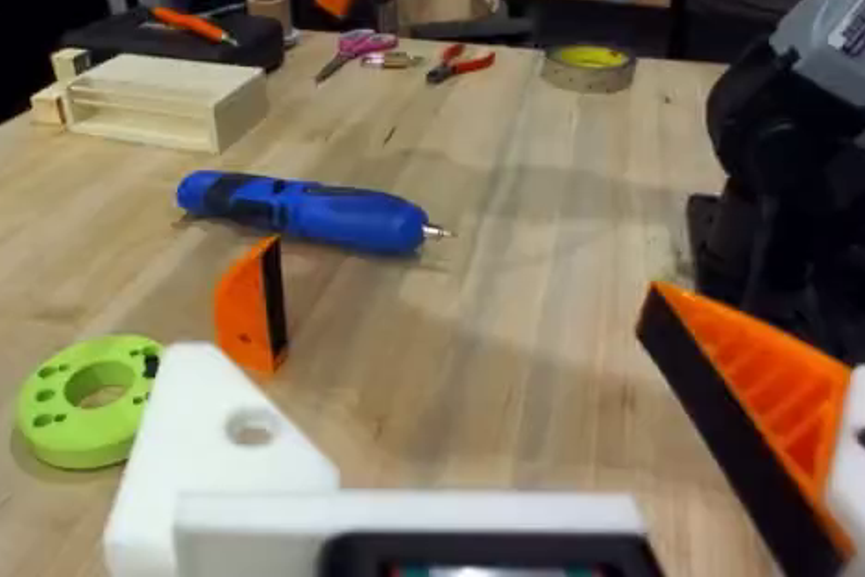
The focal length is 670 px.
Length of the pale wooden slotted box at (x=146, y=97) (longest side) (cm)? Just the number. 21.0
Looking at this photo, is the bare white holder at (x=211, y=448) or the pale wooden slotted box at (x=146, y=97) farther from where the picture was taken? pale wooden slotted box
